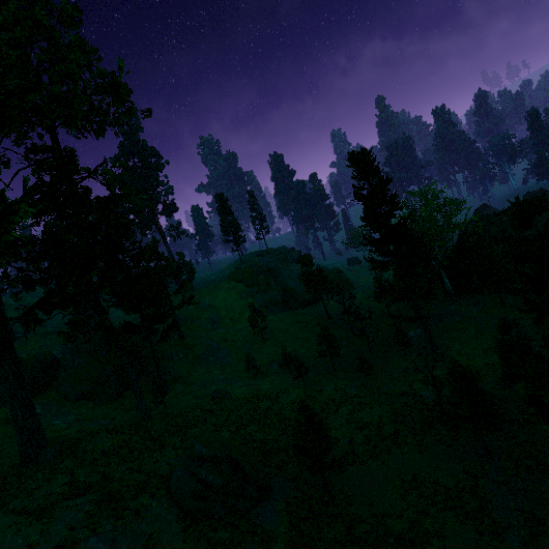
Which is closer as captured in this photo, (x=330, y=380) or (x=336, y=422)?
(x=336, y=422)

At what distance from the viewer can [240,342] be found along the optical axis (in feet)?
167

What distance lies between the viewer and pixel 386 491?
21707mm

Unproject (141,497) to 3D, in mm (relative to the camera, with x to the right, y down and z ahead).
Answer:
(-8106, 13491, 20601)

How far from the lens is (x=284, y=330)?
174ft

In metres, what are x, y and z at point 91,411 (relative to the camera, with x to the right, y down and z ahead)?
(-20.53, 15.33, 37.31)

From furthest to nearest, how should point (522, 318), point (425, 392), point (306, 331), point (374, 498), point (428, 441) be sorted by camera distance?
point (306, 331) → point (522, 318) → point (425, 392) → point (428, 441) → point (374, 498)

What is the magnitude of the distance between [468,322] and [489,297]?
7221 millimetres

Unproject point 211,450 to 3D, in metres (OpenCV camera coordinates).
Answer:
(-3.99, 11.03, 21.41)

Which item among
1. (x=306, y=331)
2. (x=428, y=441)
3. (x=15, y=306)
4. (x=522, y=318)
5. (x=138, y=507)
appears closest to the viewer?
(x=138, y=507)

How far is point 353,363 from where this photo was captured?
42.5 m

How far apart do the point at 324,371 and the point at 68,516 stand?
95.9 ft

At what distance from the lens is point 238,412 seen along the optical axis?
33.9m

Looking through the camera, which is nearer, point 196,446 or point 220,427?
point 196,446

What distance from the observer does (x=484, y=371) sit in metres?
32.9

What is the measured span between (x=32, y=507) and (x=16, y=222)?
18.0 metres

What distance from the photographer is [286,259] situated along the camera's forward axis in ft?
262

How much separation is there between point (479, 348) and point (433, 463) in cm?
1854

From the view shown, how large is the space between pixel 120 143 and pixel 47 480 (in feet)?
237

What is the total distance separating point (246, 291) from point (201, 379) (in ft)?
81.2

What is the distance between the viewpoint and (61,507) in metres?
18.9

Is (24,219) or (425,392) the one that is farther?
(425,392)

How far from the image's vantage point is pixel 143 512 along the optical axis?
63.1ft
